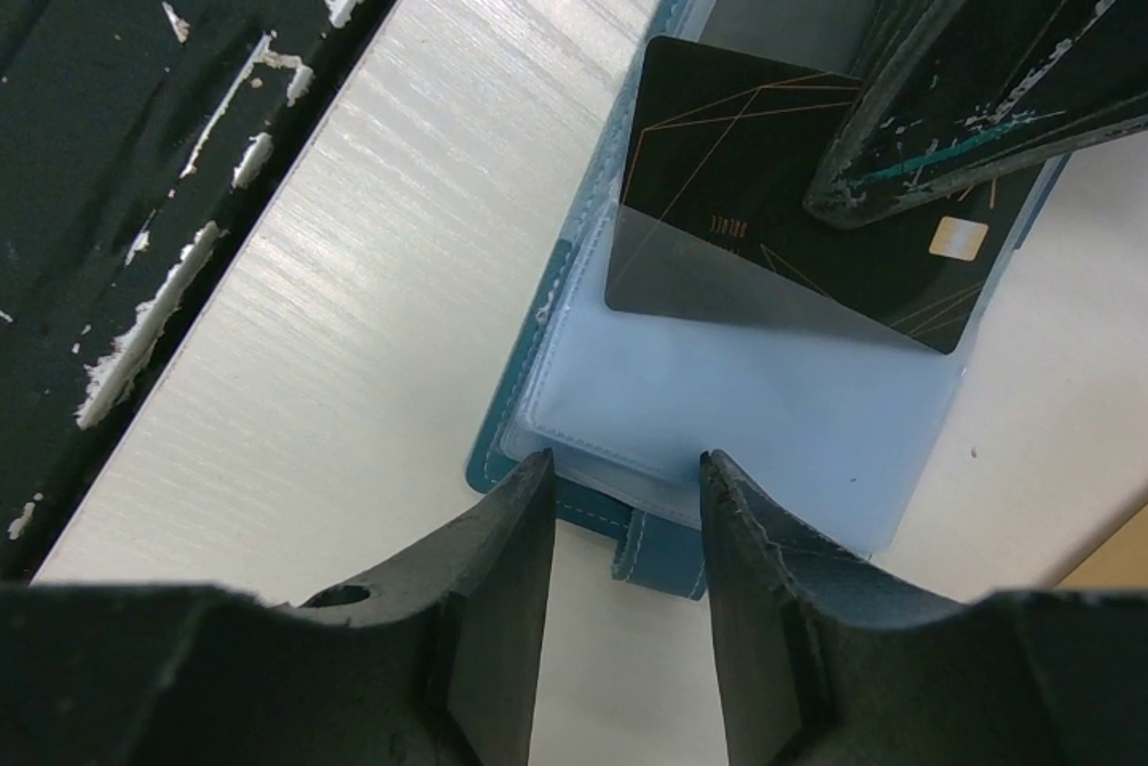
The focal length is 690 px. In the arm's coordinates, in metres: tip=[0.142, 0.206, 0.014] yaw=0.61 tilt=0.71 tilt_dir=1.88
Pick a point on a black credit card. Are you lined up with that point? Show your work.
Black credit card: pixel (737, 120)
Going straight down, the gripper lands at: (625, 463)
Offset right in the image ≈ 0.022 m
Offset up in the image ≈ 0.070 m
Image right, in the arm's axes = (cos(yaw), sin(yaw)) = (cos(0.61), sin(0.61)) = (0.820, 0.573)
Image up, in the arm's axes = (-sin(yaw), cos(yaw)) = (-0.573, 0.820)
Move = offset right × image right + offset up × image up = 0.022 × (0.820, 0.573) + 0.070 × (-0.573, 0.820) = (-0.022, 0.070) m
Goal = tip + move = (0.142, 0.206) + (-0.022, 0.070) = (0.120, 0.276) m
Length of the move = √((-0.022)² + 0.070²) = 0.073 m
Lined up (within 0.02 m)? 0.073 ≥ 0.02, so no
